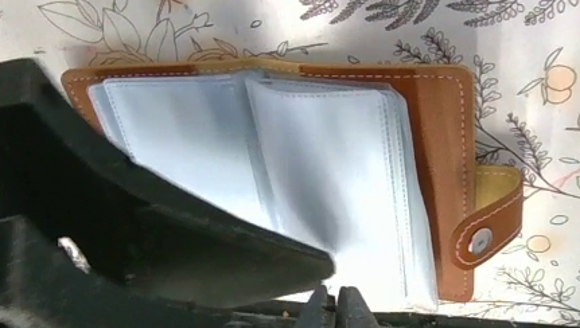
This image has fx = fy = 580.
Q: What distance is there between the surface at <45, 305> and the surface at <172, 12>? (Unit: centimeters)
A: That's roughly 13.3 centimeters.
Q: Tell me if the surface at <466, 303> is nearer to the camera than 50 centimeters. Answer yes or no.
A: Yes.
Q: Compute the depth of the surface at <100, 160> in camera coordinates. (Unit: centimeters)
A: About 16.4 centimeters from the camera.
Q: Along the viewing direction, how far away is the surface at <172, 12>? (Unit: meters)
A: It's 0.217 meters away.
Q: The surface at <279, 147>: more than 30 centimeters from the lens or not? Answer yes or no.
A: No.
